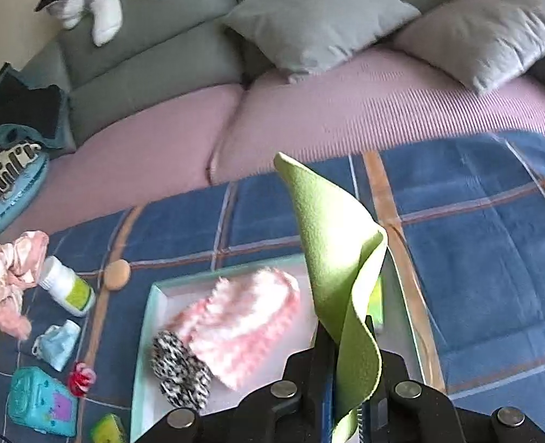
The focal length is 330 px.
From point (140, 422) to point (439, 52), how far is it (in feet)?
2.599

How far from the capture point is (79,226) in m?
0.658

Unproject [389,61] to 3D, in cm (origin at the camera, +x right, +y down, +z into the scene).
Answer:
(25.8, -38.3, 68.5)

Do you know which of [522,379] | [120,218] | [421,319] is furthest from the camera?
[120,218]

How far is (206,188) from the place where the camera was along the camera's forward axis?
1.855ft

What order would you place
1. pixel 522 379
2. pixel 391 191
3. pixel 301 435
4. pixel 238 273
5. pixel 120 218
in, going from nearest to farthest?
1. pixel 301 435
2. pixel 522 379
3. pixel 238 273
4. pixel 391 191
5. pixel 120 218

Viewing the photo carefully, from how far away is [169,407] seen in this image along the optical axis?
314 mm

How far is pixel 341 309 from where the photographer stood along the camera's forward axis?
90 mm

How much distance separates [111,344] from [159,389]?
0.393 feet

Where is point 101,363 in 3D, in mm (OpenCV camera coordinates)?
(-247, 187, 388)

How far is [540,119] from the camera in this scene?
441 mm

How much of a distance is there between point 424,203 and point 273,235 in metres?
0.195

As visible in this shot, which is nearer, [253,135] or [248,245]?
[248,245]

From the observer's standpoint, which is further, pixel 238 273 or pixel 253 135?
pixel 253 135

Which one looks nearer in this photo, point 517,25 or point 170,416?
point 170,416

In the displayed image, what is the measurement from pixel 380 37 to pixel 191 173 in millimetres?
578

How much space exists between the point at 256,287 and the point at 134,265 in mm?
252

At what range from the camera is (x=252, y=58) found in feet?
3.187

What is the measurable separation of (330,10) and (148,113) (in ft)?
2.120

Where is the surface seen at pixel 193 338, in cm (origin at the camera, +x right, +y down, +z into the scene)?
(-8.2, 11.4, 31.0)

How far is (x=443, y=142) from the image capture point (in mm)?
447

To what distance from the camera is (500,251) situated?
29.0 centimetres

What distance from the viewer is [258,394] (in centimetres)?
7.7
